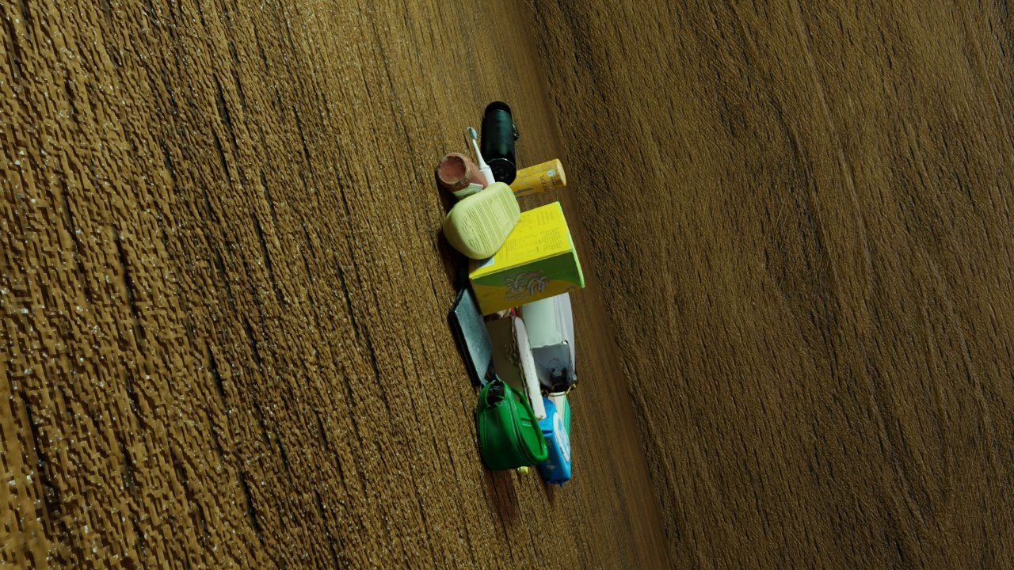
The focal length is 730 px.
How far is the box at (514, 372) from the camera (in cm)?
113.1
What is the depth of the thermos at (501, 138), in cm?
150.0
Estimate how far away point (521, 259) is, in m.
1.089
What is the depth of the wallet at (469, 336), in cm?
102.7
